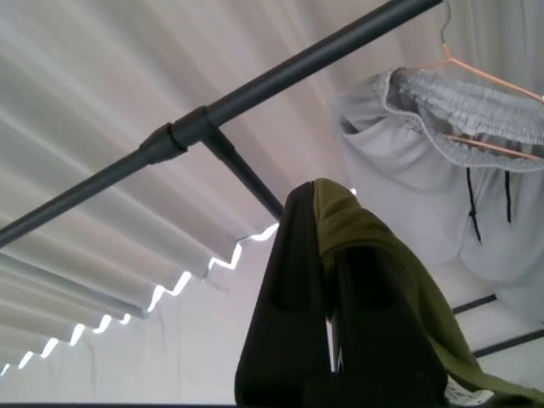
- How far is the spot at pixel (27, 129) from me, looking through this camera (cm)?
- The depth of the spot at pixel (27, 129) is 108.8 centimetres.
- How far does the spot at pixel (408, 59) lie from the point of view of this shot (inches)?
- From the viewpoint of this photo, the spot at pixel (408, 59) is 43.5 inches away.
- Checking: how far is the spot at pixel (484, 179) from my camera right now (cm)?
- In camera coordinates, the spot at pixel (484, 179) has a depth of 47.2 centimetres.
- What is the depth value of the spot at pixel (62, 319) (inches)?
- From the viewpoint of this photo, the spot at pixel (62, 319) is 71.0 inches away.
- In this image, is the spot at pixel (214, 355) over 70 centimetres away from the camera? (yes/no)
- Yes.
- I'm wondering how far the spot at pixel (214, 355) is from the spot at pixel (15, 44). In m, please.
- The direct distance between the spot at pixel (15, 44) and the spot at pixel (214, 355) works out to 1.262 metres.
